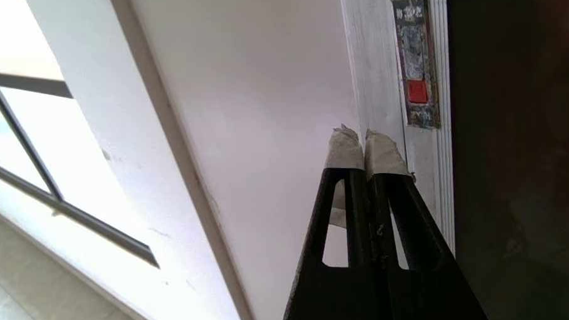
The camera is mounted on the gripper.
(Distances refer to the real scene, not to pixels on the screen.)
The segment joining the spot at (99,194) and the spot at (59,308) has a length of 3 ft.
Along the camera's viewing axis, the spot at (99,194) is 6 ft out.
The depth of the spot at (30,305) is 8 ft.
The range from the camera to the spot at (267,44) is 2 ft.
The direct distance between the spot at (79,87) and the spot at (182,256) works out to 2 ft.
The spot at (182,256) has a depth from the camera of 4 ft.
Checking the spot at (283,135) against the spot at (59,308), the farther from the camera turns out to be the spot at (59,308).
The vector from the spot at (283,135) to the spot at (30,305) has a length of 8 ft.
